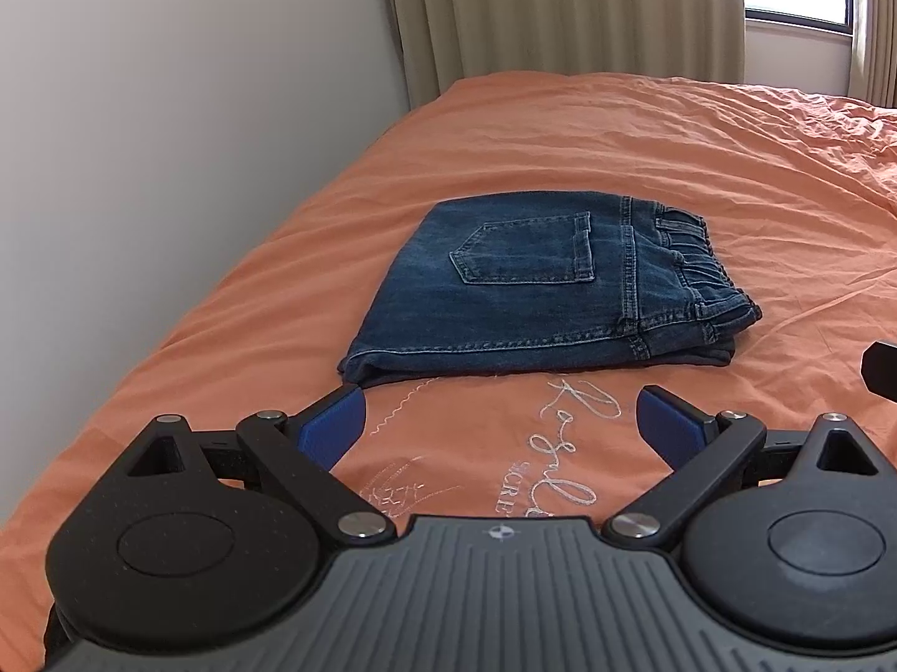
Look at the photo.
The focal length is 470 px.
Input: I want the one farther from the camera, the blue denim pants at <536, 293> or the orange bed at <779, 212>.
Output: The orange bed is more distant.
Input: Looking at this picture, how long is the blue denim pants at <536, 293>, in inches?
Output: It measures roughly 14.0 inches.
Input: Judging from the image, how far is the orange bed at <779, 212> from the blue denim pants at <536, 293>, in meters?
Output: About 0.368 meters, straight-line.
